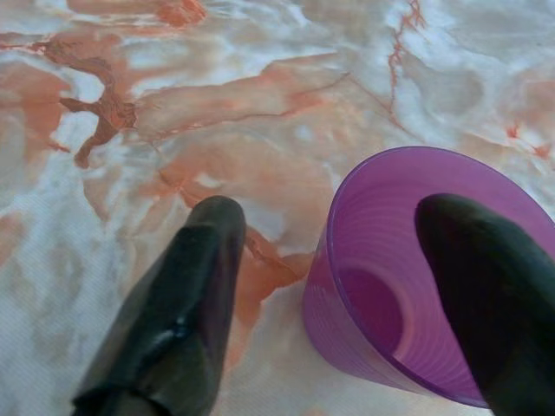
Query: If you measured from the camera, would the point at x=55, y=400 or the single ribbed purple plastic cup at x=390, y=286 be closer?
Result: The point at x=55, y=400, it seems.
